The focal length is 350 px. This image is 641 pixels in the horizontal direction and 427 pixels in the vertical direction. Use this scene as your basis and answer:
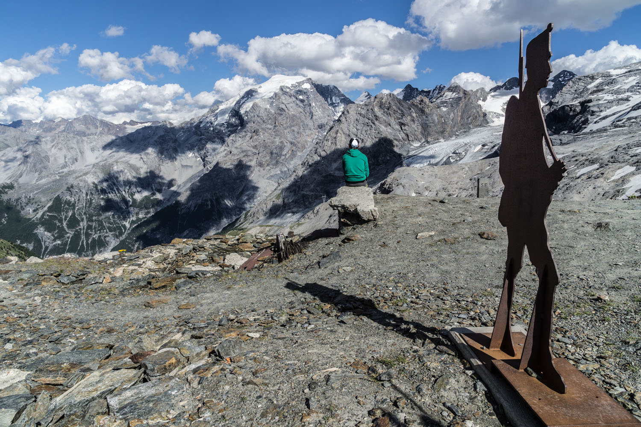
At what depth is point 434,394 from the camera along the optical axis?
14.6 feet

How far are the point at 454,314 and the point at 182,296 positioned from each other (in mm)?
7881

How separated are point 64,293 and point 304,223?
970 inches

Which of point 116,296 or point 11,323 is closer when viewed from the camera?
point 11,323

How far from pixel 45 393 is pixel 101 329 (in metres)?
4.01

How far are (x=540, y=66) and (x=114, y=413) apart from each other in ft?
22.6

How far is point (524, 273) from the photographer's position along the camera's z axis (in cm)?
869

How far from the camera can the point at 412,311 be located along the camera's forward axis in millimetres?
7172

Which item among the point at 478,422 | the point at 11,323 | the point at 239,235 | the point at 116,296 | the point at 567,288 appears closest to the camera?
the point at 478,422

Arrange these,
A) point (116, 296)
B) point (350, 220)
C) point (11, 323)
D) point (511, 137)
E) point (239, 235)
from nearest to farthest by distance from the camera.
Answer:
point (511, 137), point (11, 323), point (116, 296), point (350, 220), point (239, 235)

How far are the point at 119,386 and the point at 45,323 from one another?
5.99m

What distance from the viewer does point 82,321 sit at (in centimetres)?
911

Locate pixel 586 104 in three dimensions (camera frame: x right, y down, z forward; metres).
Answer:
(55.85, -22.80, 72.56)

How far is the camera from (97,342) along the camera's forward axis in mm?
7457

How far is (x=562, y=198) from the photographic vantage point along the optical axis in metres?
26.4

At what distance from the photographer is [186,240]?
18.4m

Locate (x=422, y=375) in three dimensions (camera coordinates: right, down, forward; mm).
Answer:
(1425, 2261, 4840)

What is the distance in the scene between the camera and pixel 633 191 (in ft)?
69.2

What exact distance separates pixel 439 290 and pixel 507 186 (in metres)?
3.68

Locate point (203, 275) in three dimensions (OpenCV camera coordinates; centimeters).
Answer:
(-430, 226, 1268)

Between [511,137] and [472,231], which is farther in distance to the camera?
[472,231]

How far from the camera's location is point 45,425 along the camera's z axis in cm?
433

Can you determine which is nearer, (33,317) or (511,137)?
(511,137)
